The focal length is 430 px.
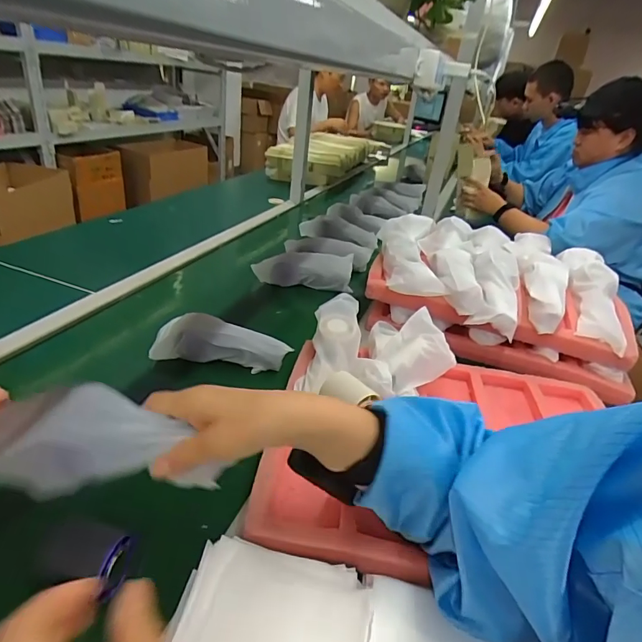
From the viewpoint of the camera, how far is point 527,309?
675mm

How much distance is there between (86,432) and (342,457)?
0.624ft

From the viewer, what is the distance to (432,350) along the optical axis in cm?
54.9

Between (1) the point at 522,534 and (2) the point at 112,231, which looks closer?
(1) the point at 522,534

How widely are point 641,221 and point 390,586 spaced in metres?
1.229

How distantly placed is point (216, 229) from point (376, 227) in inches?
17.96

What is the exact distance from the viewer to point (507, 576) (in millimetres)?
265

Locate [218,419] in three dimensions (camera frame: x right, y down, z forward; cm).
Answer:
(-7.6, 7.3, 32.1)

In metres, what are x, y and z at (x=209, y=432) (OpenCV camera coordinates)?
(-0.082, 0.082, 0.318)

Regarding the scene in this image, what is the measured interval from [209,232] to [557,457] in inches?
43.72

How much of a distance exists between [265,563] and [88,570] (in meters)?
0.143

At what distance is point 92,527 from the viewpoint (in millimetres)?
368

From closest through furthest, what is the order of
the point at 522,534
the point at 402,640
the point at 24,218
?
1. the point at 522,534
2. the point at 402,640
3. the point at 24,218

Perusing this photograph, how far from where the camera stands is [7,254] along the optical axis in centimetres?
81.4

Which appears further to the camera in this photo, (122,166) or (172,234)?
(122,166)

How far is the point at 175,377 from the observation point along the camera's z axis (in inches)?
23.74

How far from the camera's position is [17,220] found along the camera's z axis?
201.1 centimetres

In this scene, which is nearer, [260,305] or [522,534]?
[522,534]

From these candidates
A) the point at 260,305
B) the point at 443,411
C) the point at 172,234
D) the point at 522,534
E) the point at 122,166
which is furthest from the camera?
the point at 122,166

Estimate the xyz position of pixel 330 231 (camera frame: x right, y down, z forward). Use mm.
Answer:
(24, -224, 1090)

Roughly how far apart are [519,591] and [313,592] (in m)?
0.156

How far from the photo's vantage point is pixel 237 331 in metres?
0.620

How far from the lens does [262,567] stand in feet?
1.172
